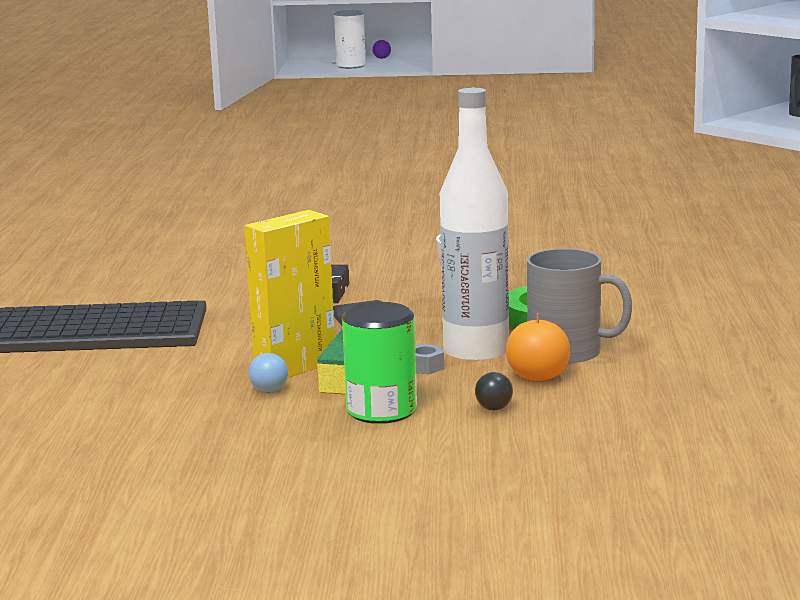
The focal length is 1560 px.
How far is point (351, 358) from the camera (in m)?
1.591
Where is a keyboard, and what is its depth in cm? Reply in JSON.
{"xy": [100, 326], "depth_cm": 186.5}
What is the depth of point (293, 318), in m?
1.719
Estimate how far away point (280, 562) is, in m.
1.329
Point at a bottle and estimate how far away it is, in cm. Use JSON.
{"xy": [474, 242], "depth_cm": 172.4}
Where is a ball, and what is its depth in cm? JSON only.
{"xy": [493, 391], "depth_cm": 160.6}
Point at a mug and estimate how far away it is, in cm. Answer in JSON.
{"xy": [573, 298], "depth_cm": 172.5}
